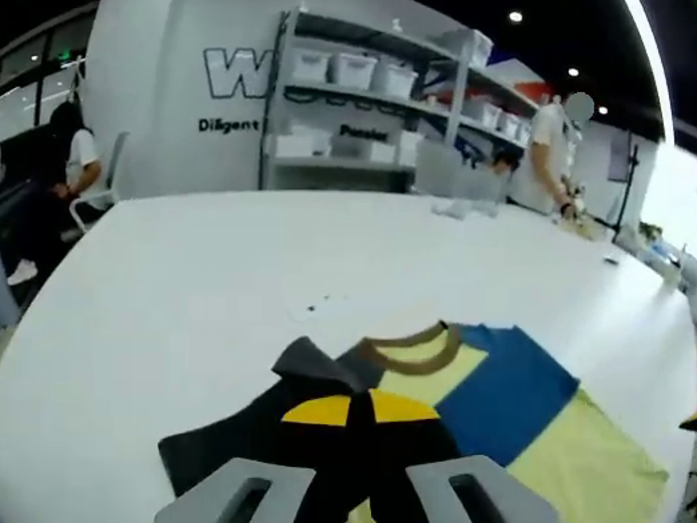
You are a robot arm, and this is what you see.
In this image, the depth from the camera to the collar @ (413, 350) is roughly 31.6 centimeters.
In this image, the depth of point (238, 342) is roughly 29.5 centimeters.
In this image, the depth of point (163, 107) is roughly 168.6 centimeters.
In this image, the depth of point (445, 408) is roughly 24.2 centimeters.
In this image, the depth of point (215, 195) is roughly 76.6 centimeters.
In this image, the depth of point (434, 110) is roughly 201.5 centimeters.
